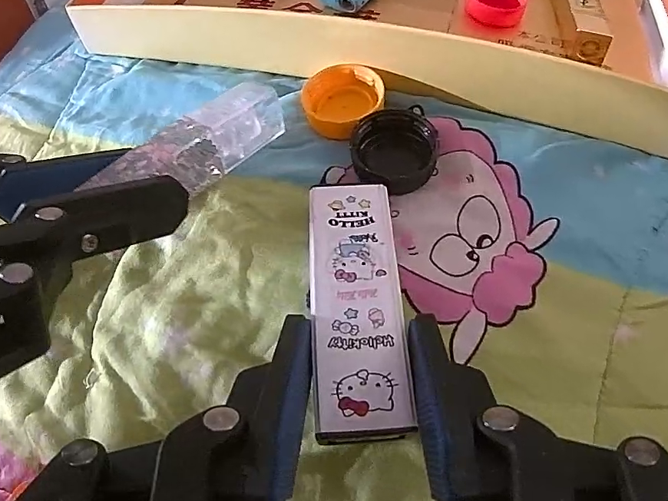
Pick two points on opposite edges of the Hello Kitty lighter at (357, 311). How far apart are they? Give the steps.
True size ≈ 2.5 cm
Edges: (308, 314), (403, 309)
Apparent size = sqrt((403 - 308)^2 + (314 - 309)^2) = 95 px
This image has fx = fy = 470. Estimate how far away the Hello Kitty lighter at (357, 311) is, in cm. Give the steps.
Distance = focal length * true size / apparent size = 470 * 2.5 / 95 = 12.4 cm
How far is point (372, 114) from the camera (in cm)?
16.4
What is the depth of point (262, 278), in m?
0.14
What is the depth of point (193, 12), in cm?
17.4
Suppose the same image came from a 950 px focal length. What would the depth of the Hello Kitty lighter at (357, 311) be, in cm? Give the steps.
Distance = focal length * true size / apparent size = 950 * 2.5 / 95 = 25.0 cm
